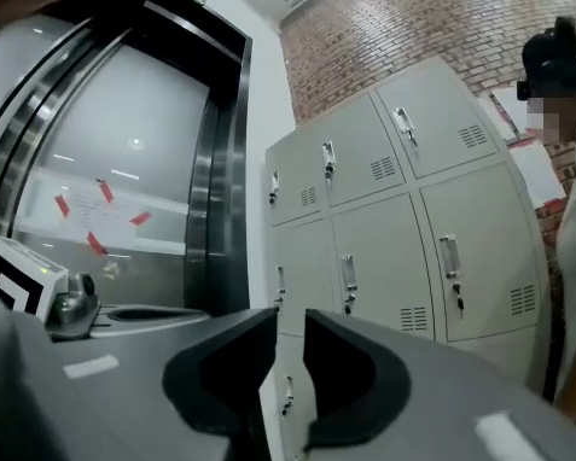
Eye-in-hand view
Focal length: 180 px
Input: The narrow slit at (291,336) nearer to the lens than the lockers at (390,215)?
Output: no
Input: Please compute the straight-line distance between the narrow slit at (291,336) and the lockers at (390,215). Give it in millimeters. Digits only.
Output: 549
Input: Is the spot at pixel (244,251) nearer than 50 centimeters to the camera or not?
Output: no
